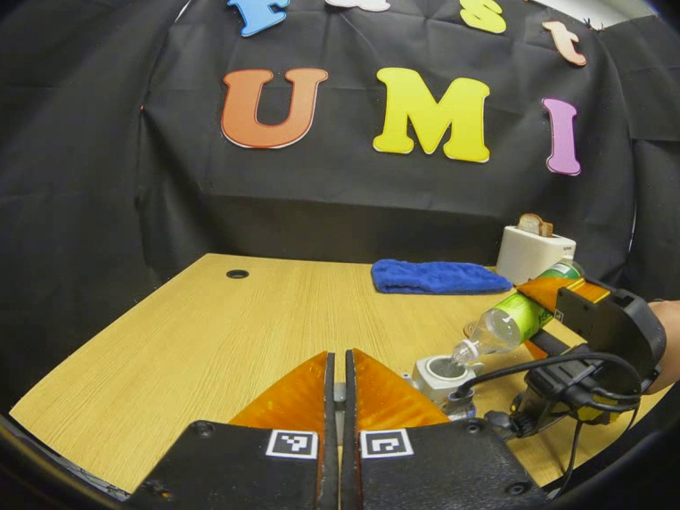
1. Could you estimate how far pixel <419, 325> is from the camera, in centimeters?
around 44.9 cm
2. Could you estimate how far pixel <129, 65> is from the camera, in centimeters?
around 44.5 cm
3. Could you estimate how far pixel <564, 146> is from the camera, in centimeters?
around 62.4 cm
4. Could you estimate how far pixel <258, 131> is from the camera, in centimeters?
around 65.7 cm
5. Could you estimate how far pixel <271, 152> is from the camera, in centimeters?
around 67.0 cm
